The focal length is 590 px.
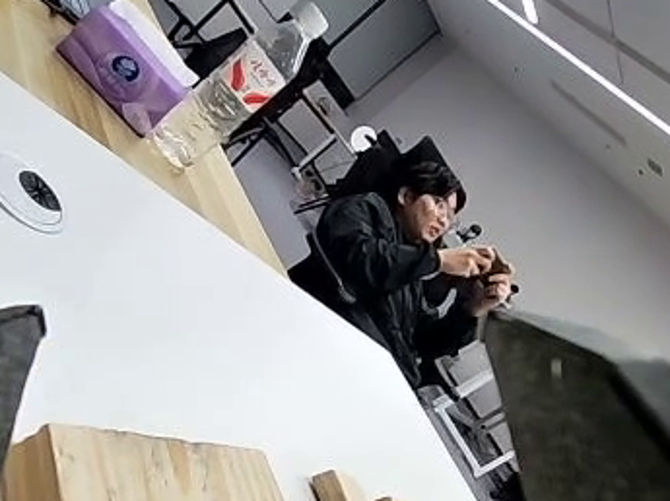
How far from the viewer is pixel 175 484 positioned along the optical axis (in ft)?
0.778

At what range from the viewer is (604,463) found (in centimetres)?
6.7

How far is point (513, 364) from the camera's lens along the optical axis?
8.7 cm

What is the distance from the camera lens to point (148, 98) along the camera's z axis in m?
0.614

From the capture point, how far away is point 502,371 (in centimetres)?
9.0

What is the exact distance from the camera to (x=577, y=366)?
0.073 m

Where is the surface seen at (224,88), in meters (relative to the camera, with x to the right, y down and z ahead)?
(-0.120, -0.175, 0.631)

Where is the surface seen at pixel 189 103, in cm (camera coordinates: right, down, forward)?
(-15.9, -16.0, 63.1)

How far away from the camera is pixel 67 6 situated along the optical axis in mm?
661

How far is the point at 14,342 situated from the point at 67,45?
0.592m

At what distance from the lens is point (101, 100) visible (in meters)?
0.600

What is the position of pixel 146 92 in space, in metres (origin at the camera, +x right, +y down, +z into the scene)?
(-0.201, -0.169, 0.611)

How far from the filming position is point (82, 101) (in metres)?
0.547
